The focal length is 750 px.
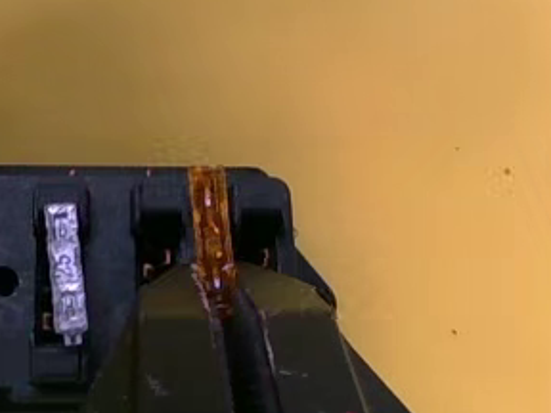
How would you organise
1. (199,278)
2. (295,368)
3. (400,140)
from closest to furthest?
(295,368) < (199,278) < (400,140)

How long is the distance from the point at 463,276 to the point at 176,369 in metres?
0.09

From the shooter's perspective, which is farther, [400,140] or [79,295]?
[400,140]

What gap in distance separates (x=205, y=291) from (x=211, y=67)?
66 millimetres

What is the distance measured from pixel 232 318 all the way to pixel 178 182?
0.114 ft

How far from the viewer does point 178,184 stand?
0.11 meters

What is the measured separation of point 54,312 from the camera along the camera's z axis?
10.2 centimetres

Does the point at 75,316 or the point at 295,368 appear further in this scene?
the point at 75,316

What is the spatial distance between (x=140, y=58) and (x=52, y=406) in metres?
0.07

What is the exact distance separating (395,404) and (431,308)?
0.245ft

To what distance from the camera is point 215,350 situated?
72mm

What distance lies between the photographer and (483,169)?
6.09 inches

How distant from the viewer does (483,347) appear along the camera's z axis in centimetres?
14.3

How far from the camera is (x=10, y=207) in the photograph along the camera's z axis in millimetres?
108

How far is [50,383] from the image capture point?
0.10 metres

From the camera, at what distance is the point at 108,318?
0.349 feet

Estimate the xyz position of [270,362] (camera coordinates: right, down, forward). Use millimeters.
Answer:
(0, 15, 71)

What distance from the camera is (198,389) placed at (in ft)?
0.22

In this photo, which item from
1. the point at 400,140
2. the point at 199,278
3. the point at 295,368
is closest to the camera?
the point at 295,368

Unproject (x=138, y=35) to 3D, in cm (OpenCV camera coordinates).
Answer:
(-2.7, -3.4, 14.6)

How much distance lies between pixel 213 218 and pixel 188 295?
0.051ft

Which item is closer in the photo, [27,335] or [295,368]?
[295,368]

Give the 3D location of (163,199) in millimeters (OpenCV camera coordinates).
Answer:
(-17, -1, 113)
